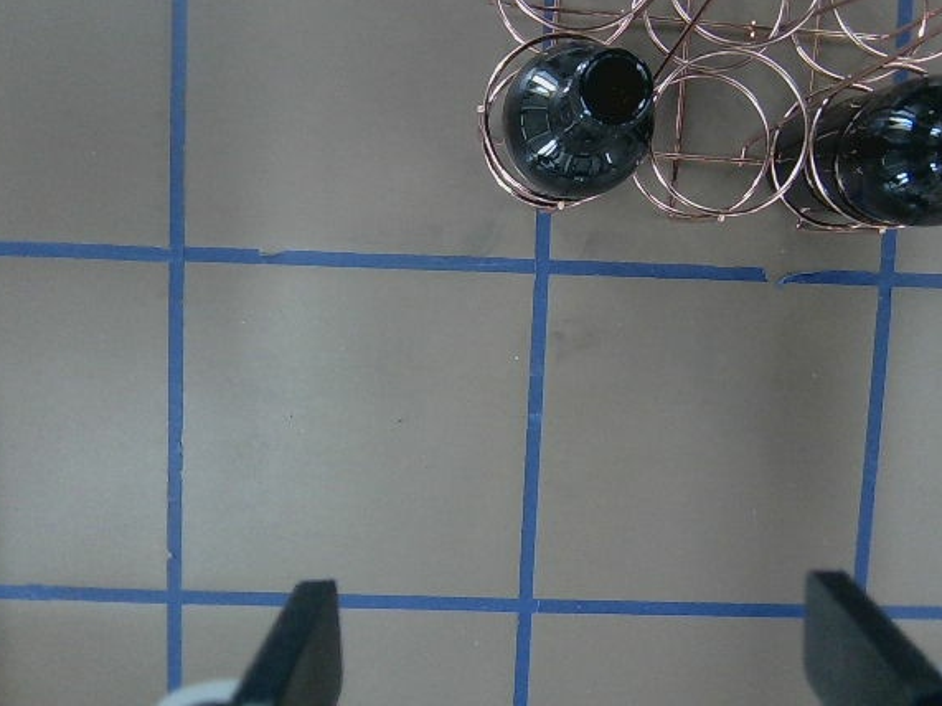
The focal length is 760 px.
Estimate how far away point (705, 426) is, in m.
0.530
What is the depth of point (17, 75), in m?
0.494
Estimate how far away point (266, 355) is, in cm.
51.7
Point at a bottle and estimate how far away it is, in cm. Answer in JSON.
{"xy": [578, 108], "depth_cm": 26.5}
